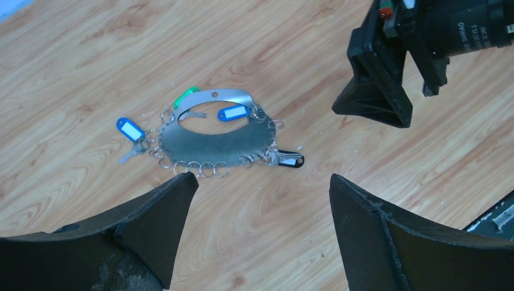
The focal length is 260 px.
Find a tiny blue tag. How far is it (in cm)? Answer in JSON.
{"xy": [125, 125], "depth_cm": 38.9}
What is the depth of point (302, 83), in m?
0.391
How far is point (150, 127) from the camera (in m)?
0.397
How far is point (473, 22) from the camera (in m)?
0.161
